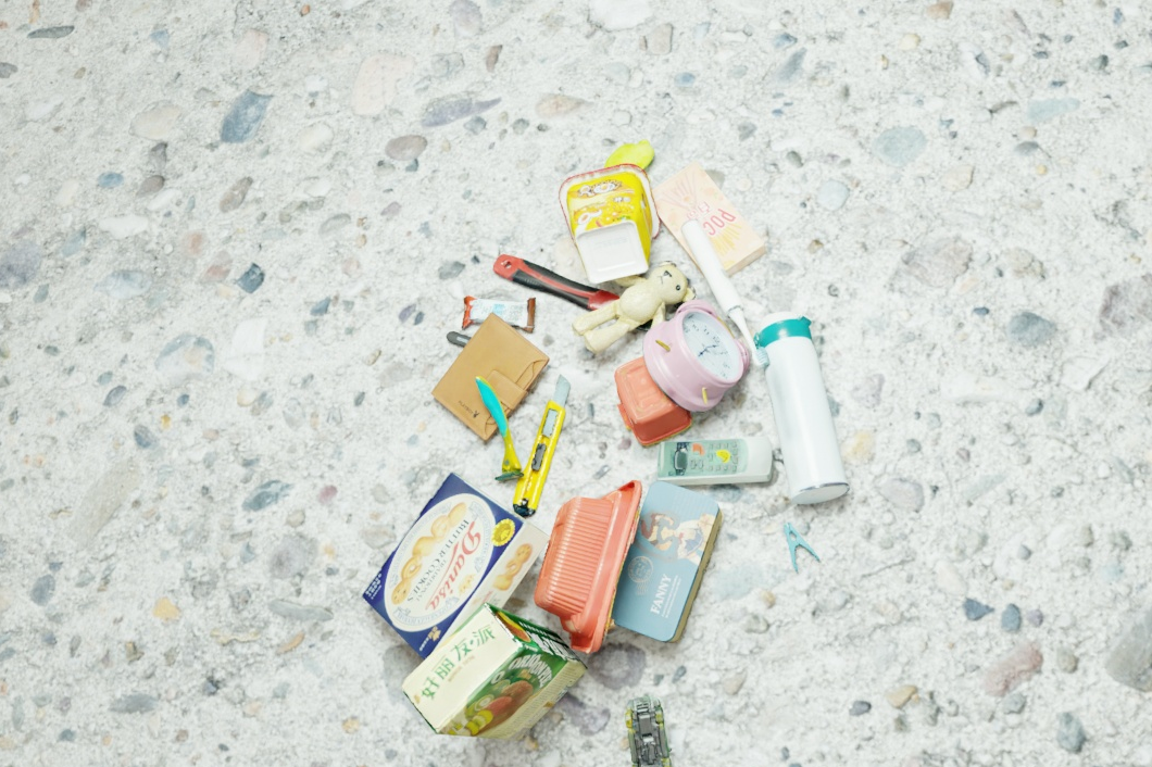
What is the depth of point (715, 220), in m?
1.262
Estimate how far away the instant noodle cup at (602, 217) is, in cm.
122.9
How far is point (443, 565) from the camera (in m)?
1.109
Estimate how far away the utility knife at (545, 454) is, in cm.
121.9
